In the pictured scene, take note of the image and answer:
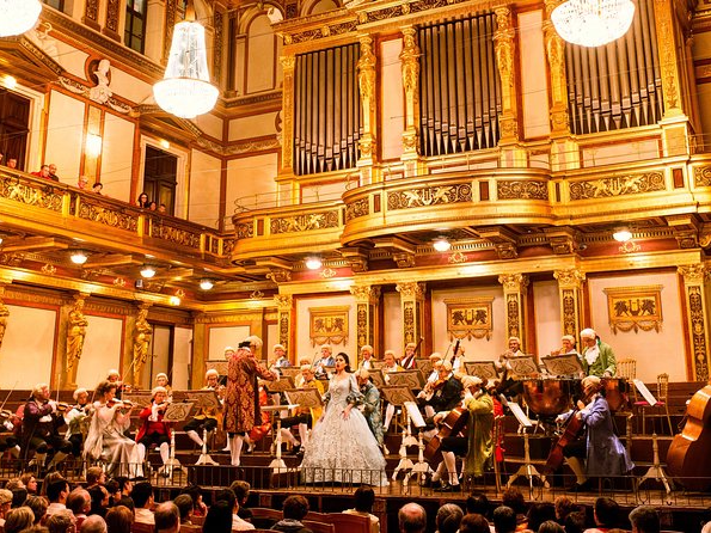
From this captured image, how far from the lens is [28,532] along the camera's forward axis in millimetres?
4154

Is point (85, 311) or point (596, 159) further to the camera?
point (85, 311)

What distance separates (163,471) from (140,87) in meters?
12.1

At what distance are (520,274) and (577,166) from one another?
2338 mm

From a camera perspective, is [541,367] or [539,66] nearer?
[541,367]

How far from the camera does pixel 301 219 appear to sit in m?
16.0

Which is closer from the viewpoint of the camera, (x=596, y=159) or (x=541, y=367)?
(x=541, y=367)

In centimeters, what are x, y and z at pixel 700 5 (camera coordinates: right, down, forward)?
(751, -567, 1618)

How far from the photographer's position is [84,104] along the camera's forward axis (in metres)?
17.6

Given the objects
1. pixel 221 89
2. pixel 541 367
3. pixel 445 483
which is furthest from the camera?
pixel 221 89

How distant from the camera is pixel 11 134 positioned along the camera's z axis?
52.8 feet

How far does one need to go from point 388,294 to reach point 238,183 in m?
6.90

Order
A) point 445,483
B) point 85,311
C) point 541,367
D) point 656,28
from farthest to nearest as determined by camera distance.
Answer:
point 85,311 → point 656,28 → point 541,367 → point 445,483

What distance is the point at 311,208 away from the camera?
16.0m

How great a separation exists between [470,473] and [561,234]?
22.1ft

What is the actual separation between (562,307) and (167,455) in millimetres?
7723

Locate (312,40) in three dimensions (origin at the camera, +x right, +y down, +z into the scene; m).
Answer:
(-1.02, -5.38, 17.72)

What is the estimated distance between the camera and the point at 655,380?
13740 mm

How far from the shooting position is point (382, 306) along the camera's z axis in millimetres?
16279

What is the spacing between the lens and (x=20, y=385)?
626 inches

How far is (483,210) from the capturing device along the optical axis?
43.9 ft

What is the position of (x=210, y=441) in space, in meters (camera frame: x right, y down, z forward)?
(-2.29, 2.78, 11.83)

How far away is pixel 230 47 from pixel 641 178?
13218 mm
